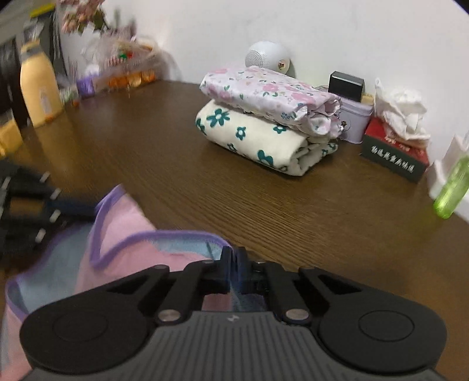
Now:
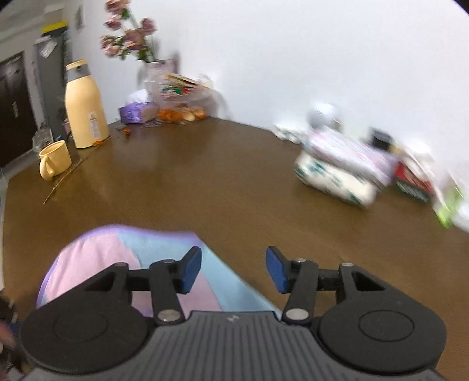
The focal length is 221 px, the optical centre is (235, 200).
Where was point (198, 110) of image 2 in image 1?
[145, 74]
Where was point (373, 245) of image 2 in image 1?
[278, 244]
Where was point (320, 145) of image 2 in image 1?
[215, 83]
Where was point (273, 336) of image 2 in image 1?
on the gripper
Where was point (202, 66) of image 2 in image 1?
[153, 28]
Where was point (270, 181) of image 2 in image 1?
[166, 141]
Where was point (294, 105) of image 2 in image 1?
[238, 53]
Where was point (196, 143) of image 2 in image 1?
[123, 107]
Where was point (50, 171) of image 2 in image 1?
[3, 152]
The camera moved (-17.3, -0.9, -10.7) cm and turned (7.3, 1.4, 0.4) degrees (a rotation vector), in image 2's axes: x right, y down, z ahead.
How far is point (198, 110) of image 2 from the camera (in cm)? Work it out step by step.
In image 1: (145, 74)
Lens distortion: too large to triangulate
Depth ≈ 72.5 cm
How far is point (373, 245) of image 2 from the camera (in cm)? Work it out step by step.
In image 1: (278, 244)
Lens distortion: too large to triangulate
Depth ≈ 27.6 cm
